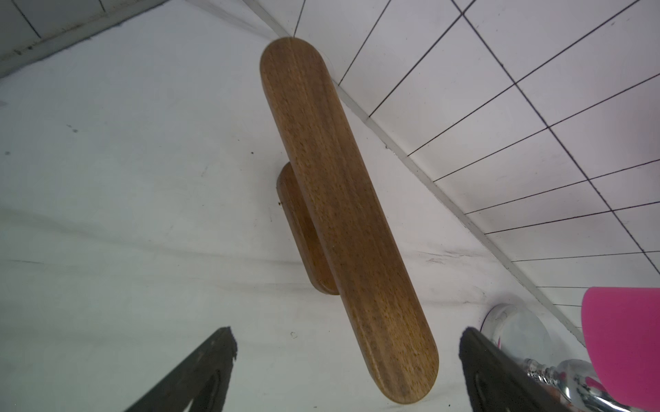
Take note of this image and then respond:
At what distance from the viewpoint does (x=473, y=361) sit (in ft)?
0.274

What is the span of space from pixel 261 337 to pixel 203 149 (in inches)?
6.29

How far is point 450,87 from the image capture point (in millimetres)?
251

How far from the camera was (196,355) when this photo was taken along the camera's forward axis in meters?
0.076

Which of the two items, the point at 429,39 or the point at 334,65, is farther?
the point at 334,65

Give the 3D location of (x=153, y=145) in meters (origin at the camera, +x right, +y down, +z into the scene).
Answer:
(-0.153, -0.047, 0.188)

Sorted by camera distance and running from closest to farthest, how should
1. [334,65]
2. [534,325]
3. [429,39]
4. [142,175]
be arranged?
1. [142,175]
2. [429,39]
3. [334,65]
4. [534,325]

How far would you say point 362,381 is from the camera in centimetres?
22.3

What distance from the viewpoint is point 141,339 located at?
158 mm

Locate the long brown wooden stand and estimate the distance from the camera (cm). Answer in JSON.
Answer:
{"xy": [331, 179], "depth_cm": 16.0}

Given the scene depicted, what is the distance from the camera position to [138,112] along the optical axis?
189mm

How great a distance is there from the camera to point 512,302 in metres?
0.356

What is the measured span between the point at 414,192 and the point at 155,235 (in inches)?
11.10

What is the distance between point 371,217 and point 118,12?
276mm

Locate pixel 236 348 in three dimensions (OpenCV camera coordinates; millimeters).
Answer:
(-46, 57, 100)

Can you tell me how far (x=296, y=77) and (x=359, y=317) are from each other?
16.1 cm

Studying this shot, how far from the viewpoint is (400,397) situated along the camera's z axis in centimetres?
14.8

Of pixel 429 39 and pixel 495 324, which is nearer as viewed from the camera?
pixel 429 39
